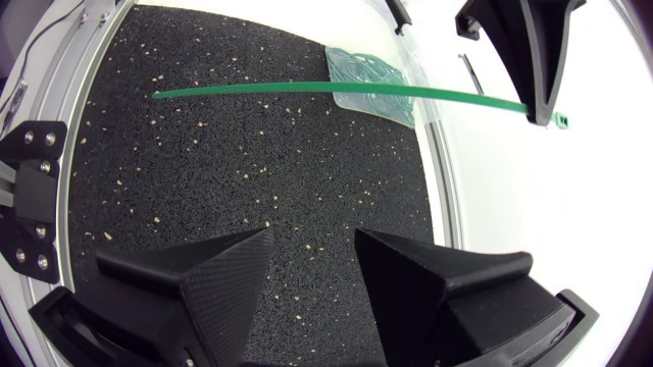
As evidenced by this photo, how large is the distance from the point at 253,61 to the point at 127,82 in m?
0.179

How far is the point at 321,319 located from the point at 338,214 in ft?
0.477

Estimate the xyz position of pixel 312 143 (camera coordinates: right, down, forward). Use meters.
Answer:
(-0.006, -0.040, 0.318)

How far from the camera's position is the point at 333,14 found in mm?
469

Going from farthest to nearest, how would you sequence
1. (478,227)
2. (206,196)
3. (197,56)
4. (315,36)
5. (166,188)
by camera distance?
1. (478,227)
2. (315,36)
3. (197,56)
4. (206,196)
5. (166,188)

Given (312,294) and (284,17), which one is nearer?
(312,294)

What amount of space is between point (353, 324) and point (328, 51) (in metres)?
0.449

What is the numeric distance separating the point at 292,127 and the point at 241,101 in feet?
0.252

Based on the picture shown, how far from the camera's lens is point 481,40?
42.6cm

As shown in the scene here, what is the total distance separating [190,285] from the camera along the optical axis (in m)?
0.047

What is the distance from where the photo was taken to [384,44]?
22.26 inches

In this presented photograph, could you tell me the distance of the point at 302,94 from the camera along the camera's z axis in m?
0.330

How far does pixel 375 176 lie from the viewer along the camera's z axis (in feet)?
1.220

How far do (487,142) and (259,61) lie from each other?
51.9cm

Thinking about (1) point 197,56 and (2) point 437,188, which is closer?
(1) point 197,56

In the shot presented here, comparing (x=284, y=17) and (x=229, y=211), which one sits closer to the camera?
(x=229, y=211)

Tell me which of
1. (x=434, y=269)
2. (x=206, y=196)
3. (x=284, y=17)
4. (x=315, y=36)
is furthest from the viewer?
(x=315, y=36)

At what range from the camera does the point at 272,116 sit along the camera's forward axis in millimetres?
293

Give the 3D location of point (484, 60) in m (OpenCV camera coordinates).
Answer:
(0.430, -0.287, 0.430)

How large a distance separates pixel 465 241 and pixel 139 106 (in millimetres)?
680

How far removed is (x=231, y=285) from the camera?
0.073 metres

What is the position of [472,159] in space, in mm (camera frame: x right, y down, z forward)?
(383, -31, 478)

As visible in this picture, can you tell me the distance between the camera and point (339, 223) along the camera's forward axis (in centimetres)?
30.8
